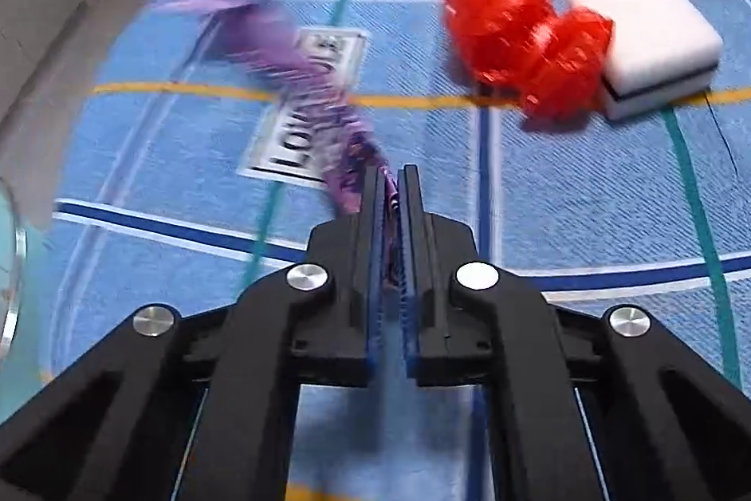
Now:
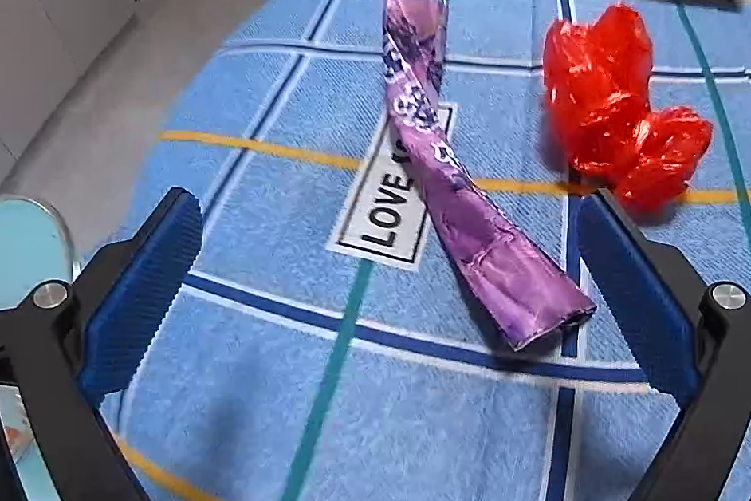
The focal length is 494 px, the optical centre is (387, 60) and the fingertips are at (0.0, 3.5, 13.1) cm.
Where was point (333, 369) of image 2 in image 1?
[243, 288]
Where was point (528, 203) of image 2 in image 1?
[436, 116]
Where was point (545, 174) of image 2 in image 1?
[454, 88]
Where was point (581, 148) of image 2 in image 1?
[478, 57]
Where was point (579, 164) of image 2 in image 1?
[482, 74]
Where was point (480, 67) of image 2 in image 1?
out of view
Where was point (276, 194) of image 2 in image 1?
[194, 130]
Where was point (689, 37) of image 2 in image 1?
out of view
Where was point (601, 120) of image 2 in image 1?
[497, 28]
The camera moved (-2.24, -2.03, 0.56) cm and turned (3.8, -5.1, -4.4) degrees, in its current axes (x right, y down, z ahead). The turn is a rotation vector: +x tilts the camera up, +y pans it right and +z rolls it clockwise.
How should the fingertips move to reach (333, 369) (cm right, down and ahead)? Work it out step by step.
Match in image 1: (243, 288)
Lens distortion: too large to triangulate
Depth ≈ 14.1 cm
Right of the camera ≈ -1.8 cm
Down from the camera ≈ 10.4 cm
From the fingertips = (right, down, depth) - fingertips = (-1.8, 10.4, 14.1) - (0.0, 3.5, 13.1) = (-1.8, 6.9, 1.0) cm
Between the fingers? no
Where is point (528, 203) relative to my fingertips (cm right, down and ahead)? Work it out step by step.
Match in image 1: (436, 116)
Lens distortion: too large to triangulate
Depth ≈ 19.0 cm
Right of the camera ≈ 5.7 cm
Down from the camera ≈ 5.8 cm
From the fingertips = (right, down, depth) - fingertips = (5.7, 5.8, 19.0) - (0.0, 3.5, 13.1) = (5.7, 2.3, 5.9) cm
Between the fingers? no
